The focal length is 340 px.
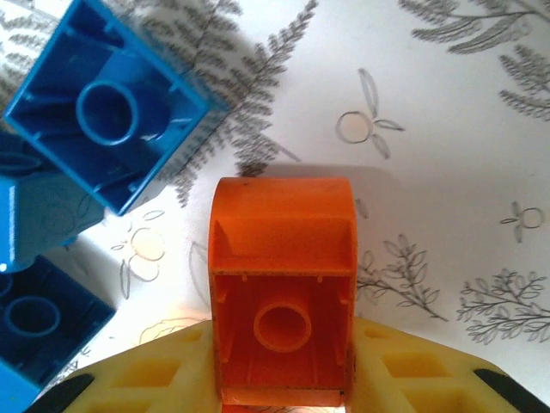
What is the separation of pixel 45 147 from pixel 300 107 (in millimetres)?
58

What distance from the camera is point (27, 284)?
0.305 ft

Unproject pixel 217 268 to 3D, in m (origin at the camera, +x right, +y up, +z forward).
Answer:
(-0.013, -0.013, 0.071)

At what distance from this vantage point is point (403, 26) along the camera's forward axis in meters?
0.077

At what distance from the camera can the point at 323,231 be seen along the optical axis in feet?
0.234

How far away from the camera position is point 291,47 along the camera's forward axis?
81 mm

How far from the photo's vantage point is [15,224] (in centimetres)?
6.5

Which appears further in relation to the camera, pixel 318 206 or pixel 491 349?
pixel 491 349

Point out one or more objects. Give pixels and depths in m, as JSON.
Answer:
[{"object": "orange lego", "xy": [283, 285], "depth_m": 0.076}]

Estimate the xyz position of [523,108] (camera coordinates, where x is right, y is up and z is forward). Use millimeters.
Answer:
(59, 23, 80)

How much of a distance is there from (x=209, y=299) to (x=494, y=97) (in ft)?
0.307

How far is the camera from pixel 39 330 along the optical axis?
0.282 feet

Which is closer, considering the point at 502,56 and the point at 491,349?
the point at 502,56

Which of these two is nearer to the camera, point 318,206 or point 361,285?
point 318,206

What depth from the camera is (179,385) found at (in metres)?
0.060

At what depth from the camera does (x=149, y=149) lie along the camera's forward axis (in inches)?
3.26

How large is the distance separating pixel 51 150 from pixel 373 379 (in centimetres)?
7.9
